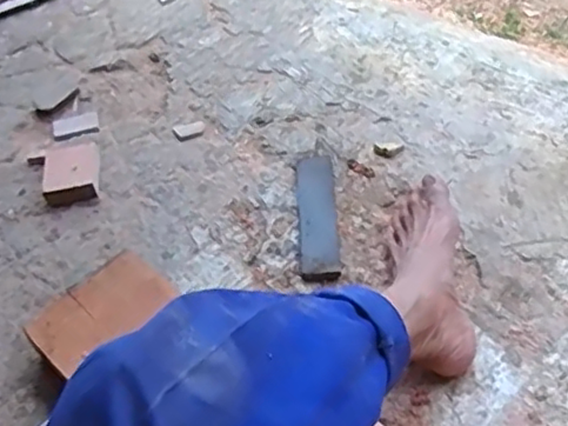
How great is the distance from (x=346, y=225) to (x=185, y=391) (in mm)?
499

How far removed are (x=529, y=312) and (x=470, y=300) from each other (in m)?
0.07

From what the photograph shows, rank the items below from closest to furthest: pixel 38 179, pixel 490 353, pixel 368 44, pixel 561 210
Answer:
pixel 490 353 < pixel 561 210 < pixel 38 179 < pixel 368 44

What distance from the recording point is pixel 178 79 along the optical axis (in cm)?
113.6

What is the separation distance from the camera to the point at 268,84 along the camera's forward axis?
43.39 inches

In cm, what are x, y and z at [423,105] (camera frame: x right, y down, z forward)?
(20.9, -16.0, 103.4)

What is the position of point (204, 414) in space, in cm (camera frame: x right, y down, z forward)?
(-5.2, 13.0, 44.9)

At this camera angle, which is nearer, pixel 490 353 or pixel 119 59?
pixel 490 353

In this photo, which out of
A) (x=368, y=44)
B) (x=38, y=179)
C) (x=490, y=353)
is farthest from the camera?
(x=368, y=44)

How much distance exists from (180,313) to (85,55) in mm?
826

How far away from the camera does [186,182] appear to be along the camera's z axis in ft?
3.24

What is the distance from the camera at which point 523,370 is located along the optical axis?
757 millimetres

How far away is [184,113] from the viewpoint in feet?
3.58

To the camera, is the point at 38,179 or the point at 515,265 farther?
the point at 38,179

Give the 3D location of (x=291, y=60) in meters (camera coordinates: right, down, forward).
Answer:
(0.012, -0.248, 1.130)

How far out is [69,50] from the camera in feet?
3.98

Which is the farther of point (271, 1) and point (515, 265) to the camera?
point (271, 1)

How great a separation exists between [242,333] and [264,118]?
1.923 feet

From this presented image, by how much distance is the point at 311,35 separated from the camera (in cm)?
115.8

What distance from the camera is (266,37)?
3.857 feet

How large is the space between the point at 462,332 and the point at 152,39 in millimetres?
762

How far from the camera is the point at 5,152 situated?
1069mm

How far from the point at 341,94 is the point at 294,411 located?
64.1 centimetres
